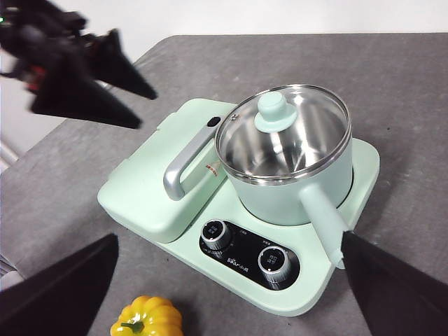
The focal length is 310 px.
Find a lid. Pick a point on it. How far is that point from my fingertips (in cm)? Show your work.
Where the fingertips would meet: at (232, 242), depth ≈ 12.3 cm
Lid: at (288, 131), depth ≈ 34.7 cm
Forward = object depth - fingertip depth = 34.7 - 12.3 = 22.4 cm
Right of the fingertips ≈ 6.4 cm
Down from the fingertips ≈ -6.9 cm
Straight-line distance = √(forward² + right² + down²) = √(22.4² + 6.4² + (-6.9)²) = 24.3 cm
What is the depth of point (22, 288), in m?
0.08
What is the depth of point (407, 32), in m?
0.66
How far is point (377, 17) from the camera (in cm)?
67.2
